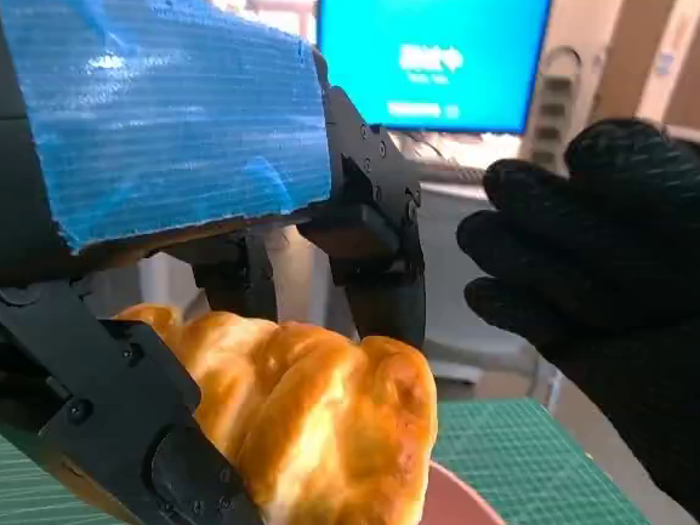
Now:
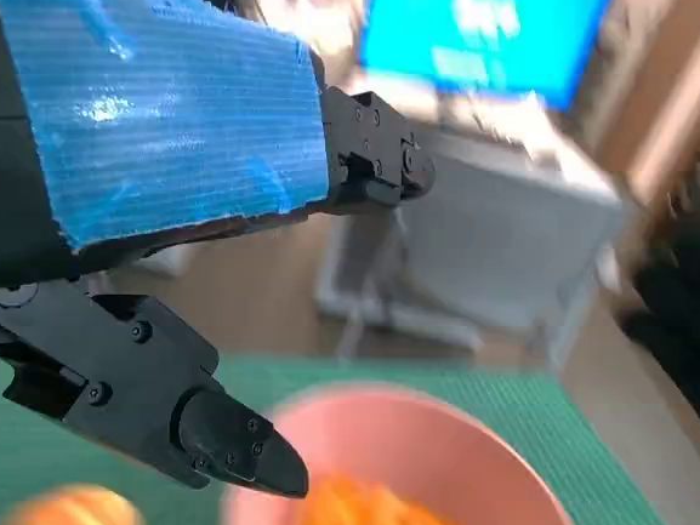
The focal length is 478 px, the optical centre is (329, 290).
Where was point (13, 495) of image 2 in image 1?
out of view
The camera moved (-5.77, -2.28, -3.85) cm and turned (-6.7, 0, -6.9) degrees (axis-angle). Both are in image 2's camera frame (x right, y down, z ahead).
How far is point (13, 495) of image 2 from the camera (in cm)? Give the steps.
In image 1: out of view, so can't triangulate
Depth by eye ≈ 32.3 cm
